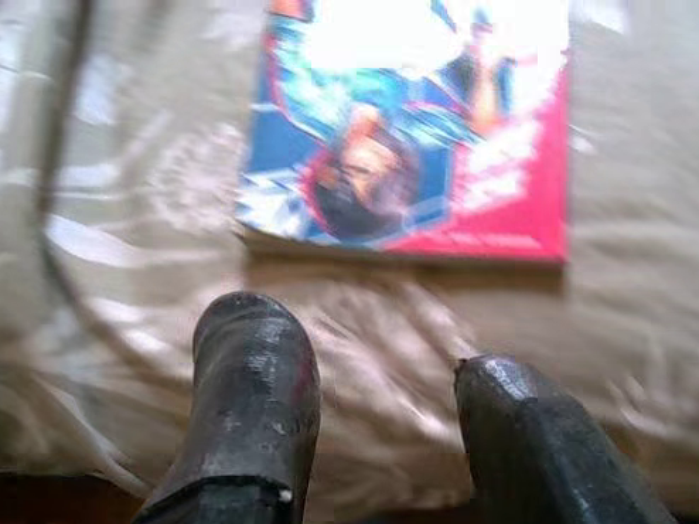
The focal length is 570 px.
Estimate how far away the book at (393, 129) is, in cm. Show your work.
Actual size ~ 15.5 cm
Opposite edges: (249, 127), (567, 132)
Size in the image = sqrt((567 - 249)**2 + (132 - 127)**2) = 318 px
Distance = focal length * actual size / size in the image = 570 * 15.5 / 318 = 27.8 cm
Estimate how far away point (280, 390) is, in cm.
7.0
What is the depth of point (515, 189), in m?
0.265
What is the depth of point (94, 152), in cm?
29.0
